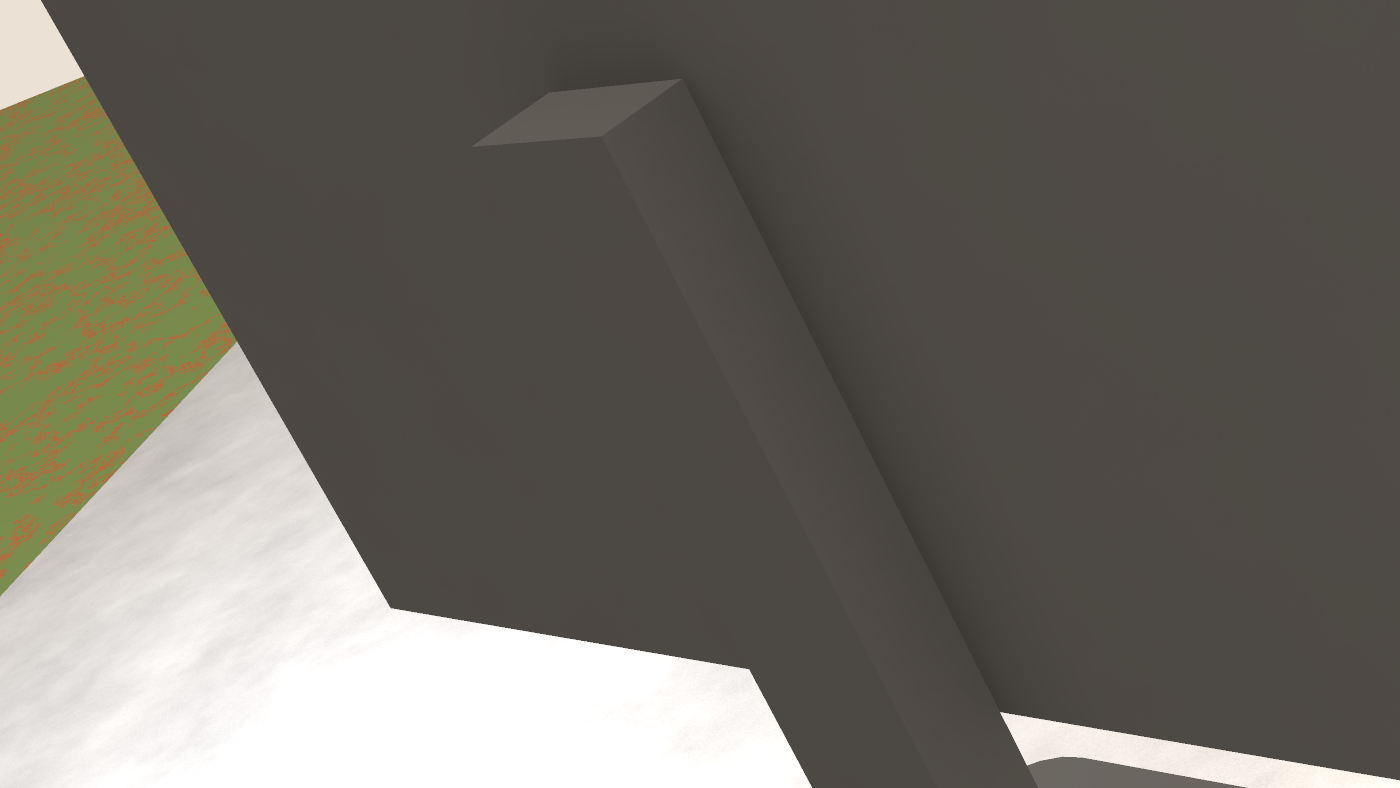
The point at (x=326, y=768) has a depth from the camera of 1.164m.
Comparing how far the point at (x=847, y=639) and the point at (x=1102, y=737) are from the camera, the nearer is the point at (x=847, y=639).
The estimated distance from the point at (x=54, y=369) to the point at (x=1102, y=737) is 4.024m.
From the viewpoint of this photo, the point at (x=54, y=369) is 4.776m away.
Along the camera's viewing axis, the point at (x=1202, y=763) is 0.878m out.
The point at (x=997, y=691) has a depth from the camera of 0.725m.
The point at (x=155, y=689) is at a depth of 1.325m.
